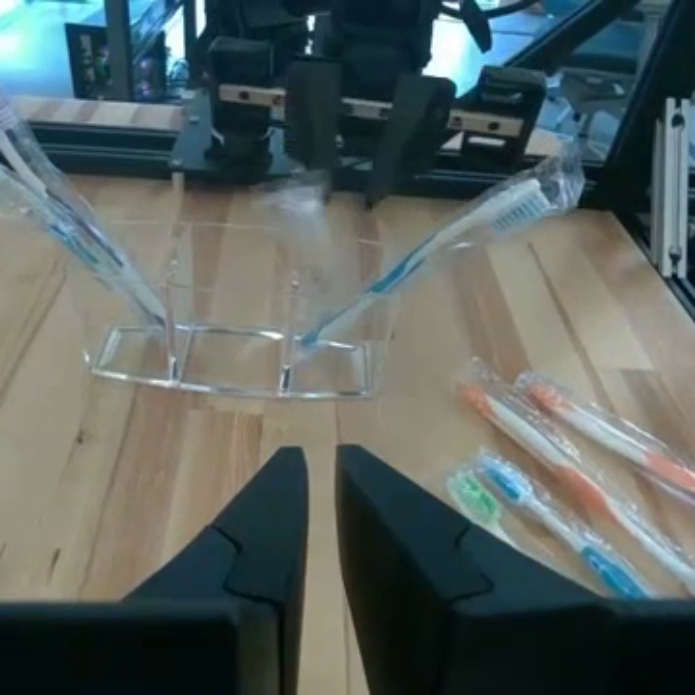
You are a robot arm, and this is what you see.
Question: Which side would I find the toothbrush near [524, 493] on relative to my fingers, left or right?
Answer: right

Question: Looking down the gripper's axis, how far ahead of the tips is the toothbrush near [524, 493]?
Answer: about 18.9 centimeters

Question: Robot, how far up or down in your own frame do you need to shift to line up with the toothbrush near [524, 493]?
Answer: down by 12.7 centimeters

